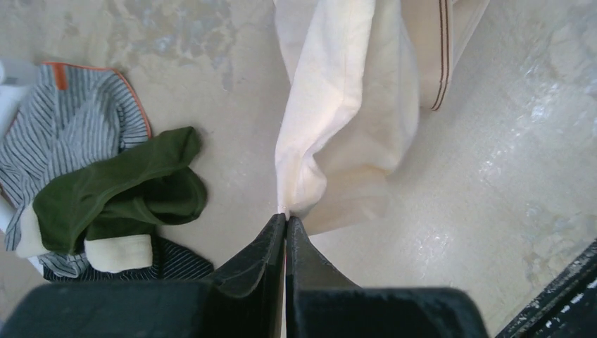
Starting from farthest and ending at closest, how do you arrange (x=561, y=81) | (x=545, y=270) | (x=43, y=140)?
(x=43, y=140) → (x=545, y=270) → (x=561, y=81)

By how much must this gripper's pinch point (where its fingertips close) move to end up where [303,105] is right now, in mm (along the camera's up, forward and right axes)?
(57, 5, 8)

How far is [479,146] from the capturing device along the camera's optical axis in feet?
0.899

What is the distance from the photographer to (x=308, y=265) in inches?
3.33

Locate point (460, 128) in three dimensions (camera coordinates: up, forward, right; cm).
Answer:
(3.8, 27.5, 14.4)

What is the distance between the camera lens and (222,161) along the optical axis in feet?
1.126

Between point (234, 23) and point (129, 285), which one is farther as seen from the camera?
point (234, 23)

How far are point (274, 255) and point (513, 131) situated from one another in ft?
0.871

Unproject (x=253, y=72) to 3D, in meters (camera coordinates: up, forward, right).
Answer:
(0.102, 0.317, -0.051)

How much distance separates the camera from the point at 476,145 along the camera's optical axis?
274 mm

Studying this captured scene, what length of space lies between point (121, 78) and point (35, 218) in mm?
197

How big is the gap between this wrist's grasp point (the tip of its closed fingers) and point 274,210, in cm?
19.1

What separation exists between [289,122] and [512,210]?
239 millimetres

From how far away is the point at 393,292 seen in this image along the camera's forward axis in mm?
33

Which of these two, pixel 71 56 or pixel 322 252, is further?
pixel 71 56

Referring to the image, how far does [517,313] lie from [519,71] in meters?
0.226

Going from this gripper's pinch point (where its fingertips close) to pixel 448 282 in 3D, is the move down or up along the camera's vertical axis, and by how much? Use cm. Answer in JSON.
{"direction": "down", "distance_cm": 8.7}

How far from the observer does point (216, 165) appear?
346 mm

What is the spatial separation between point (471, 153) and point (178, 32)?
1.069 feet

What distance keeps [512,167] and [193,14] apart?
0.350 meters

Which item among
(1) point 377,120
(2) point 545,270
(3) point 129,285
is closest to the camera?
(3) point 129,285

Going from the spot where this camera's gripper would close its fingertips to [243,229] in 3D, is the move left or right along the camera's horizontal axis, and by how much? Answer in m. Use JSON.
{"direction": "left", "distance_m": 0.060}

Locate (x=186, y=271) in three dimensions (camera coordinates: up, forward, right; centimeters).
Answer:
(-12.3, 36.8, -14.2)

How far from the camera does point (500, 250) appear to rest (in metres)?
0.284

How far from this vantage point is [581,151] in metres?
0.255

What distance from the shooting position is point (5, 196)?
0.441 metres

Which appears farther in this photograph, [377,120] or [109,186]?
[109,186]
